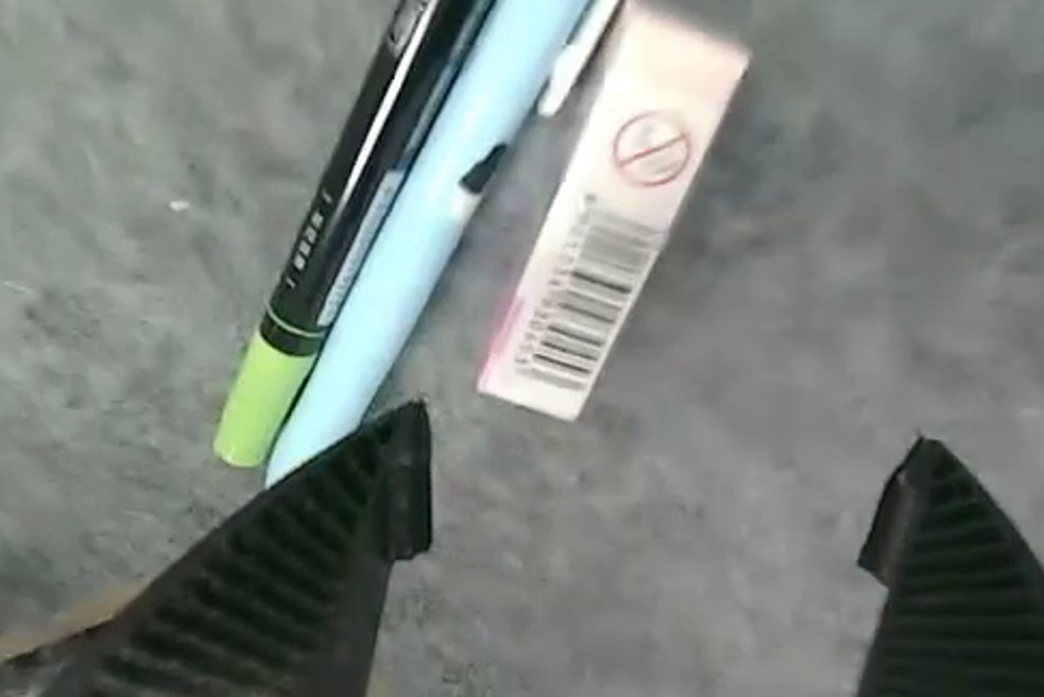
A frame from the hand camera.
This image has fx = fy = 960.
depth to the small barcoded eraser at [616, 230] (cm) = 12.8
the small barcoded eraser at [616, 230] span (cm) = 5.8
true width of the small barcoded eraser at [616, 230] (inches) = 0.6
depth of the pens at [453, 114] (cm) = 12.9
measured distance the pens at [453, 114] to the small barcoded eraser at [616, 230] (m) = 0.027
